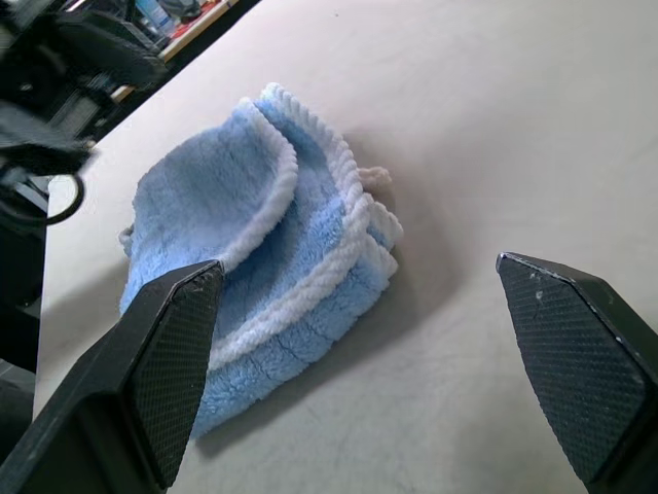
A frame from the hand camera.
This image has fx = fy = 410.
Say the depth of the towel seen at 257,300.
149 mm.

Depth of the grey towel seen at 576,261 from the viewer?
There isn't a grey towel in this view.

